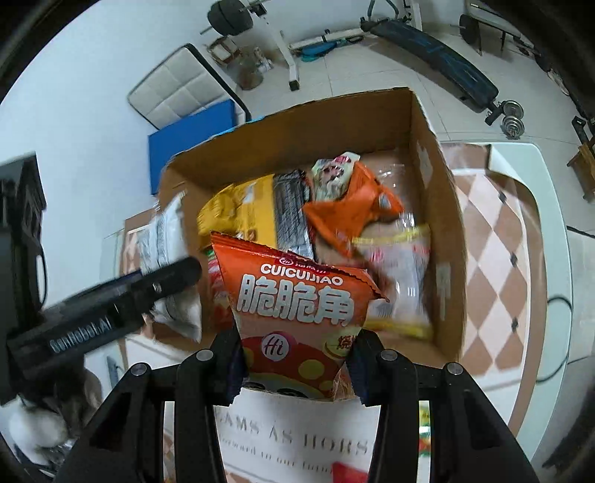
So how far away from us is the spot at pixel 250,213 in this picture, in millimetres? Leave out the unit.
286
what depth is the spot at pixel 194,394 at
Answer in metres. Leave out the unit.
0.054
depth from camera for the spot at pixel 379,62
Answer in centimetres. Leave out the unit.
107.4
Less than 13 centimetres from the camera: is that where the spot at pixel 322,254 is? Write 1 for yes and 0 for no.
0
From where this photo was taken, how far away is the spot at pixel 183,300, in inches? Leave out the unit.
5.4
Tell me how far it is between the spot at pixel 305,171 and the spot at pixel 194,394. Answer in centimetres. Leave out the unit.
29.7
